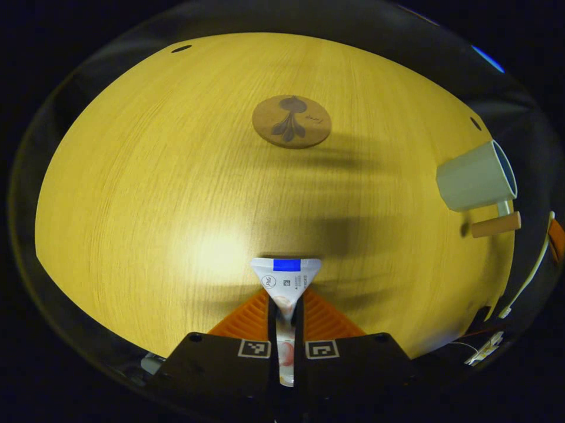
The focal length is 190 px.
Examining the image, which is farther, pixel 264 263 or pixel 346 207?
pixel 346 207

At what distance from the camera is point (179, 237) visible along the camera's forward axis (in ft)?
0.428

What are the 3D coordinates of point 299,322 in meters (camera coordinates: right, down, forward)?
(0.009, 0.072, 0.089)

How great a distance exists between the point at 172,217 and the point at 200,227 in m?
0.027

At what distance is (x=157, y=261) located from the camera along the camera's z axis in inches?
4.93

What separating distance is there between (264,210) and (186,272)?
0.085m

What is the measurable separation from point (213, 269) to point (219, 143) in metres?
0.116

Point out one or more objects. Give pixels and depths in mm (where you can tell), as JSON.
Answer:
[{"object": "coaster", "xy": [291, 121]}, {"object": "table", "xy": [148, 205], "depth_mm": 130}, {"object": "toothpaste", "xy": [286, 271], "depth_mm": 116}]

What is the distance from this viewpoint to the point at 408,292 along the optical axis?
0.145 metres

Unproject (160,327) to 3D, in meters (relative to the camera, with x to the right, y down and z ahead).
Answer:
(-0.116, 0.122, 0.115)

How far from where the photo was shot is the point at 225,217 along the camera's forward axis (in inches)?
5.39

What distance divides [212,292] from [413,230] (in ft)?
0.637

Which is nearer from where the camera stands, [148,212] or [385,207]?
[148,212]

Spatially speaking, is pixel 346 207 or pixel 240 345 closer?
pixel 240 345

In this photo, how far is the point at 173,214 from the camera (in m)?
0.132

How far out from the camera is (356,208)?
0.150m

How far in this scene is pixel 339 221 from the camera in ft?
0.480

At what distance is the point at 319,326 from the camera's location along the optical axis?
8.4cm
